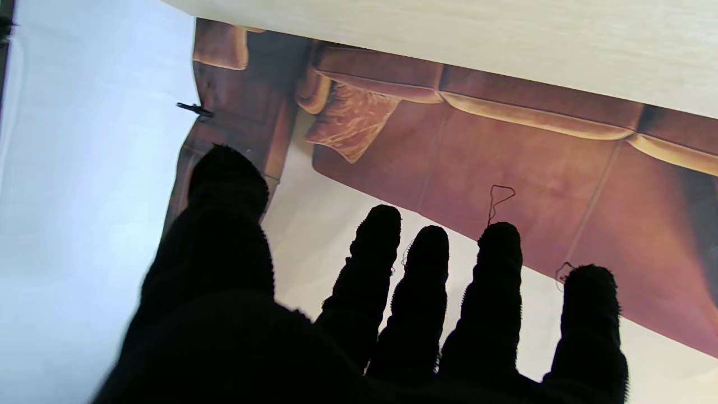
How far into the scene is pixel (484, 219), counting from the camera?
66.4 centimeters
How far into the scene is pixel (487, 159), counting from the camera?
66.4 centimeters
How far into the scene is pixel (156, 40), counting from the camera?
92.5 centimeters
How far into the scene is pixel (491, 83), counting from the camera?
65.2 centimeters
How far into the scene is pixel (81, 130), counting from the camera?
89.9 centimeters
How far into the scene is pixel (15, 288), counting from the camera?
95.3 centimeters
